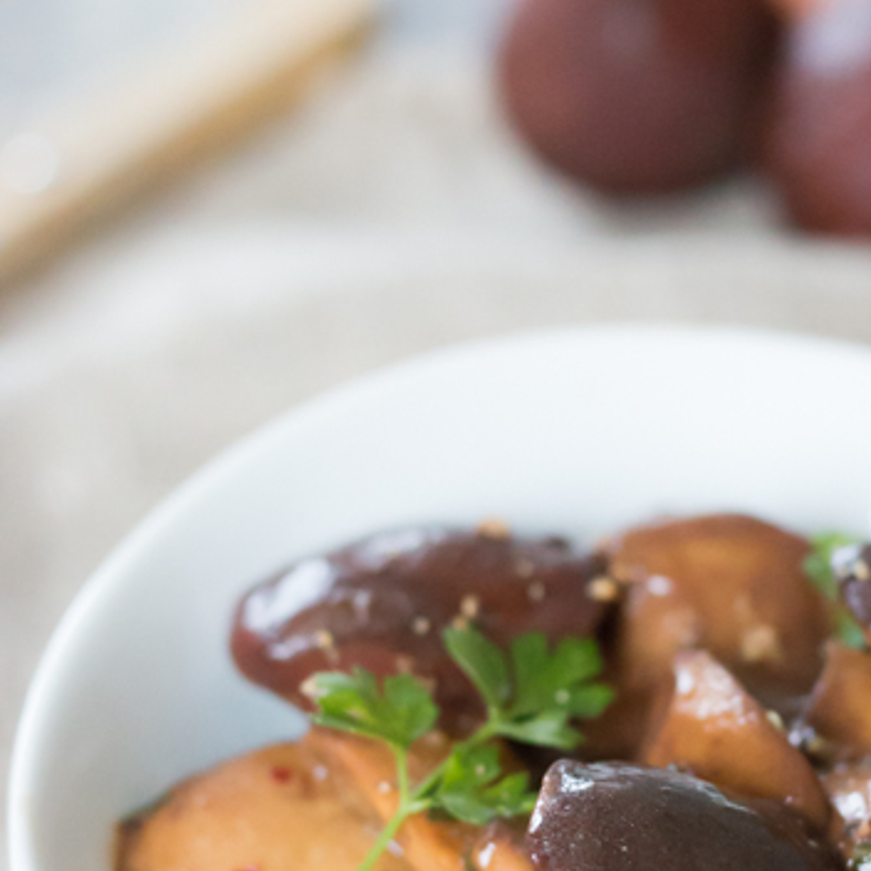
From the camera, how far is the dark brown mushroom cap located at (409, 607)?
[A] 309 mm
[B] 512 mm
[A] 309 mm
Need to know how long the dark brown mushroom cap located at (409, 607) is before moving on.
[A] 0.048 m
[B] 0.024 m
[A] 0.048 m
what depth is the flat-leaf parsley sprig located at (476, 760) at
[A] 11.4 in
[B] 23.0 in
[A] 11.4 in
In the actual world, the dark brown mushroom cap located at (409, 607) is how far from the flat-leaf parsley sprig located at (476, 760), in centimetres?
2.8 cm
